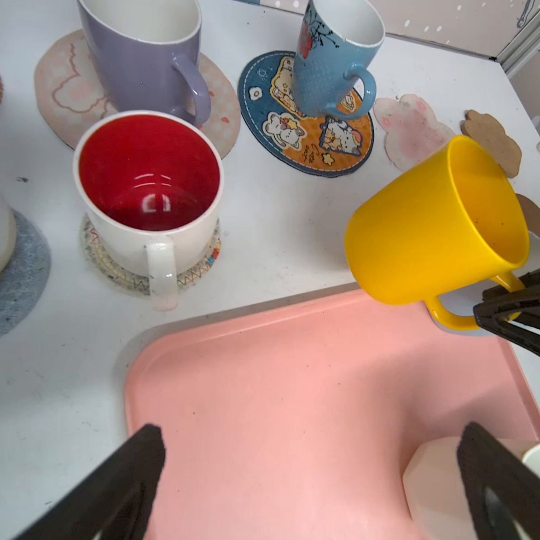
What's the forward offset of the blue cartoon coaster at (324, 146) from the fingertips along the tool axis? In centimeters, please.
33.0cm
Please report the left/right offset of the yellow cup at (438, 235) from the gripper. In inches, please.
Right 2.9in
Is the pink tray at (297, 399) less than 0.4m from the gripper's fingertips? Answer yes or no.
Yes
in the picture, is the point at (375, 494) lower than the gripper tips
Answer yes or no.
Yes
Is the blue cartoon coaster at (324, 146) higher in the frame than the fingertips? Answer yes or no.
Yes
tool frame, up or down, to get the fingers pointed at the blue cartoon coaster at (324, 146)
Up
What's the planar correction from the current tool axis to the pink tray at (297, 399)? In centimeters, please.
Left 1.0cm, down 12.5cm
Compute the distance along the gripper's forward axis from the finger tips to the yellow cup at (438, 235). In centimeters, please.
10.0cm
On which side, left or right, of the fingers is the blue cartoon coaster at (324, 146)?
Right
